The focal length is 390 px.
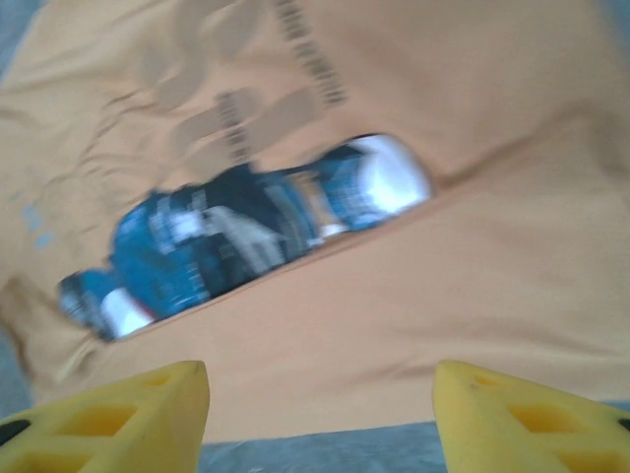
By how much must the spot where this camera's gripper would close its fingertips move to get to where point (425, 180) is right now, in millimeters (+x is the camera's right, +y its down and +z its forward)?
(46, -58, 74)

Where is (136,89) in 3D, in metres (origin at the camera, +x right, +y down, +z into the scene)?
(-0.114, -0.090, 0.238)

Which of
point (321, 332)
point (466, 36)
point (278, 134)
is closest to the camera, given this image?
point (466, 36)

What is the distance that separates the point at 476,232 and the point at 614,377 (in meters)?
0.08

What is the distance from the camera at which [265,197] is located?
0.21 m

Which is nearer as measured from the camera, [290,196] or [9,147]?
[290,196]

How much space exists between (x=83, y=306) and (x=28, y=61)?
8.18 inches

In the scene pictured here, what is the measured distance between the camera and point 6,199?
36.5 centimetres

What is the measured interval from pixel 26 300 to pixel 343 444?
0.38m

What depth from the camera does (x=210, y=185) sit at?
0.757 ft

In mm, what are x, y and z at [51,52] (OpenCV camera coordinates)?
(-188, -127, 268)

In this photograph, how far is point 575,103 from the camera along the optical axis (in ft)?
0.44

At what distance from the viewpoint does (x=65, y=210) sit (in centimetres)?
31.9

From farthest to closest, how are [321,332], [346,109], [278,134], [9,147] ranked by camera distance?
[9,147] → [321,332] → [278,134] → [346,109]

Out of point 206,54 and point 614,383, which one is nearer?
point 614,383

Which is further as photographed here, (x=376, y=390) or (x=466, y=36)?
(x=376, y=390)

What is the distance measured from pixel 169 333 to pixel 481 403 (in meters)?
0.28

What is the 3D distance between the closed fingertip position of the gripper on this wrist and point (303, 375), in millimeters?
157

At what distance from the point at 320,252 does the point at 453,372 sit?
0.421 ft

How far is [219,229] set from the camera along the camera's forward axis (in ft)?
0.78

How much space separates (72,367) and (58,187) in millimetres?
205

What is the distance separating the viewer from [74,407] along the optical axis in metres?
0.07

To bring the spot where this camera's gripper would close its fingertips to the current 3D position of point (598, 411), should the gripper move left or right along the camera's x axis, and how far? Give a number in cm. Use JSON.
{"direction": "right", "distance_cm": 4.8}

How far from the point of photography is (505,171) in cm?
15.2

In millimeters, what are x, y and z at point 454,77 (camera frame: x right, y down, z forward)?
(53, -61, 150)

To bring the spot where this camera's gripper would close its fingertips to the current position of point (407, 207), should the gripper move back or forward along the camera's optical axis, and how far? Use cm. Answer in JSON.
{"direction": "forward", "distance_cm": 8.1}

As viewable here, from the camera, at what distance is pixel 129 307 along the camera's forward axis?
31.5cm
